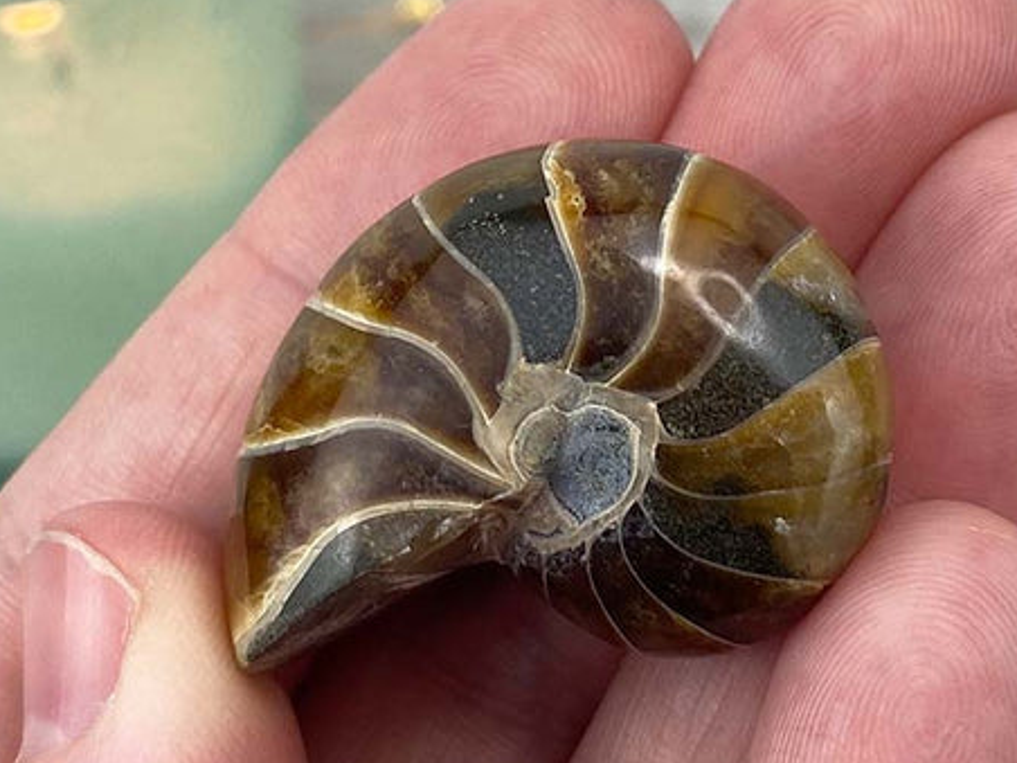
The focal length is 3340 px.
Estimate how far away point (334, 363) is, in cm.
21.1
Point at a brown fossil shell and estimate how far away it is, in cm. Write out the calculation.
Position in the image: (568, 406)
Endpoints: (239, 469), (878, 352)
Span in pixels = √((878 − 239)² + (469 − 352)²) = 650 px
Actual span ≈ 4.1 cm
Depth = focal length × actual span / span in pixels = 3340 × 4.1 / 650 = 21.1 cm
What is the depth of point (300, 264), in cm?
24.3
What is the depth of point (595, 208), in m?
0.212
